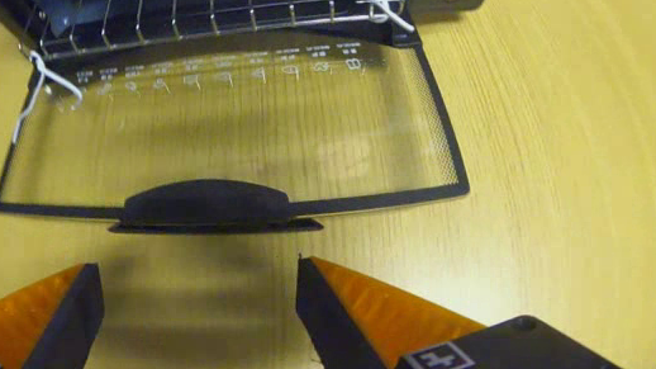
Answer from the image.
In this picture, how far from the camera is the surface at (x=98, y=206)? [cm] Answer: about 21.5 cm
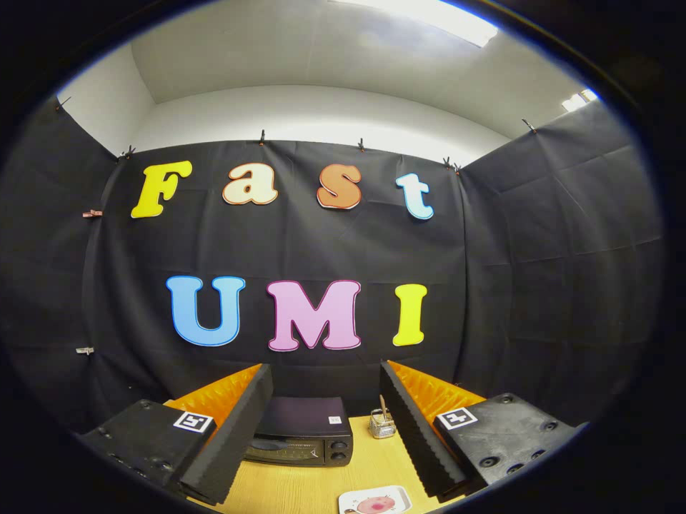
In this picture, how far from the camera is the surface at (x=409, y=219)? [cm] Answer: about 99.6 cm
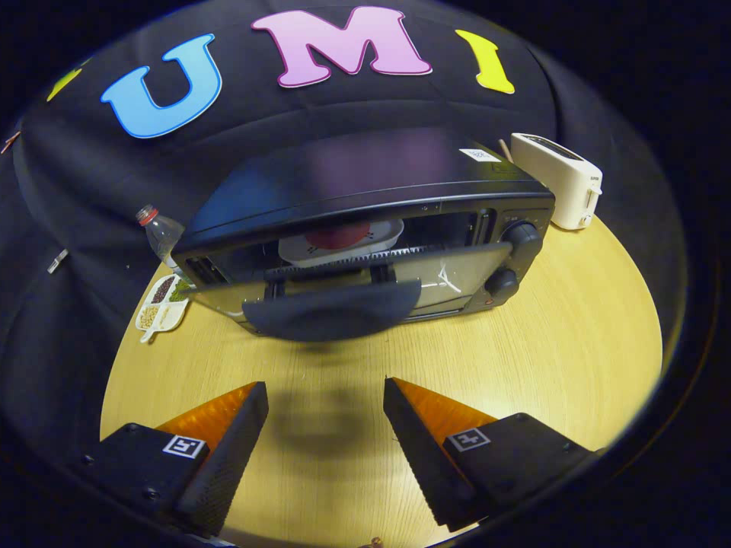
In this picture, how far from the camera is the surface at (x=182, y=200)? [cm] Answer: about 53.6 cm
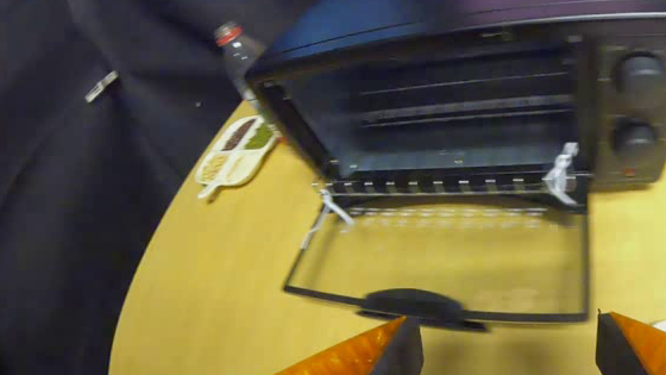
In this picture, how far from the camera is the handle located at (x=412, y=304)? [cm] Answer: about 30.8 cm
